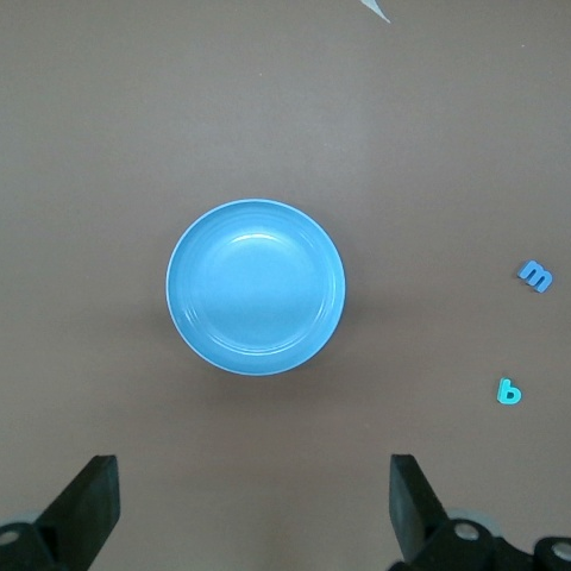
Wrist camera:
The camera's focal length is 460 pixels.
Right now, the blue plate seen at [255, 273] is 37.2 cm from the gripper tips.
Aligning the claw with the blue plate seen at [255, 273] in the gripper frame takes 2.4 cm to the left and 5.0 cm up.
